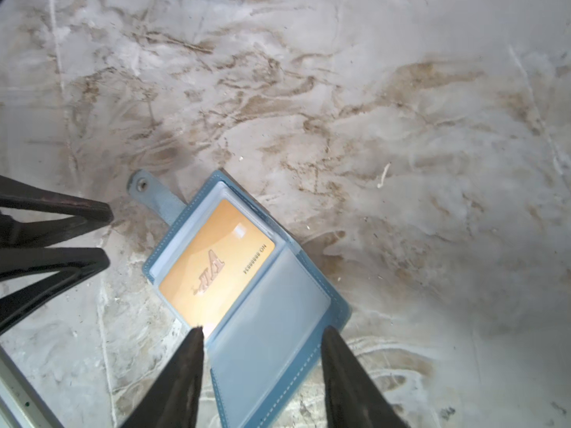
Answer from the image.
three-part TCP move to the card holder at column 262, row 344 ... right by 1 millimetre / down by 59 millimetres / forward by 40 millimetres
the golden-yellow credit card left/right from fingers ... left by 24 millimetres
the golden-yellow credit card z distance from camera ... 194 millimetres
